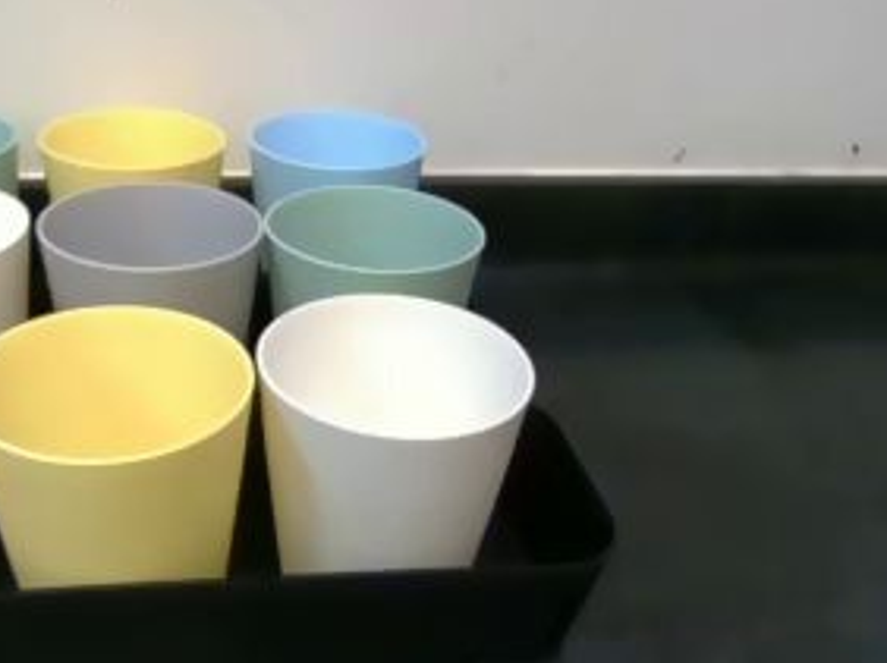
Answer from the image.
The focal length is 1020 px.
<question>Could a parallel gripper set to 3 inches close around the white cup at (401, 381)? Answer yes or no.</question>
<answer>Yes</answer>
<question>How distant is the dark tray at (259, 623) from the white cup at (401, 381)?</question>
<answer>3.4 inches</answer>
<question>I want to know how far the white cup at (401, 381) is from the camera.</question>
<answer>12.2 inches</answer>
